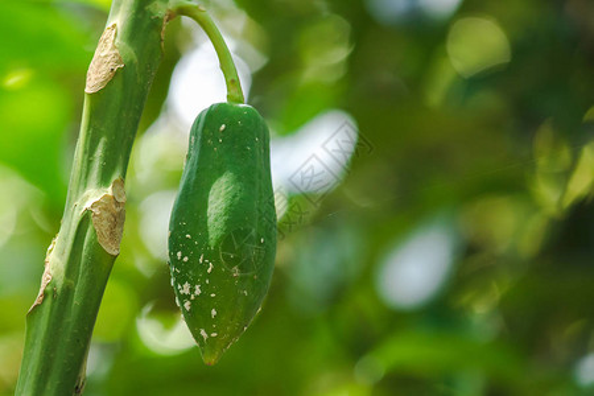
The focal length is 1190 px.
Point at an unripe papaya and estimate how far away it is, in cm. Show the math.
Location: (222, 227)
Edges: (214, 362), (232, 103)
Span in the image = √((232 − 214)² + (362 − 103)²) = 260 px
Real span ≈ 15.0 cm
Distance = focal length × real span ÷ span in the image = 1190 × 15.0 ÷ 260 = 68.7 cm
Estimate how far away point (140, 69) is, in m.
0.674
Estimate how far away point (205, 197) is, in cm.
69.4
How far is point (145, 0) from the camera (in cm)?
67.8
